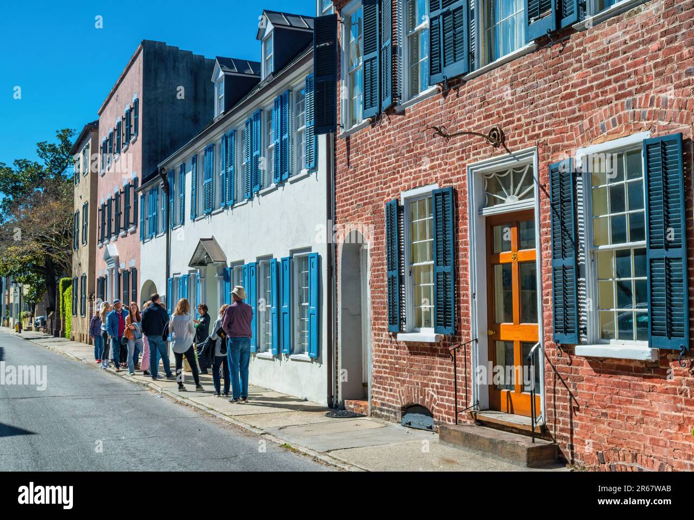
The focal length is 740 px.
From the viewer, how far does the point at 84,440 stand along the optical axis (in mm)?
9138

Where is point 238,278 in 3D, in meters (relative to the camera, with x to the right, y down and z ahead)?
(-2.55, 0.43, 17.40)

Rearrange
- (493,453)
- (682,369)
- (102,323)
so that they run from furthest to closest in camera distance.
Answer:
(102,323) → (493,453) → (682,369)

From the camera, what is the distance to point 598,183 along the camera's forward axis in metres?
7.24

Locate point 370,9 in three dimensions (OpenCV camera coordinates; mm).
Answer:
(361, -3778, 11158)

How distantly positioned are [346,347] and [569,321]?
529 cm

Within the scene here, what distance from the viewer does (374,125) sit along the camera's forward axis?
1117cm

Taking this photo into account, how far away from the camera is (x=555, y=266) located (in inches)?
297

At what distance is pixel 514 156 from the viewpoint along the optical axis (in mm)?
8264

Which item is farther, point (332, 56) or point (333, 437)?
point (332, 56)

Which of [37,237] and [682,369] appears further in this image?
[37,237]

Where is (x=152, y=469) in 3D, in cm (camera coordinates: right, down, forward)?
(-197, 212, 749)

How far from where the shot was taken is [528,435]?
7944 millimetres

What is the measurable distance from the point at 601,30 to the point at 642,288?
8.23ft

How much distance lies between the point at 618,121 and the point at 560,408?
2904 mm

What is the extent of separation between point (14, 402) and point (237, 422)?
4697mm

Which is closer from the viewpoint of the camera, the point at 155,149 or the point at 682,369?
the point at 682,369

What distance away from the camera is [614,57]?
6973 mm

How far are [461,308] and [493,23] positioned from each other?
344 cm

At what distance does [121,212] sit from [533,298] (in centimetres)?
2492

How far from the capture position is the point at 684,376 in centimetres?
618

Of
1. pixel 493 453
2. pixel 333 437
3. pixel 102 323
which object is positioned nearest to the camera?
pixel 493 453
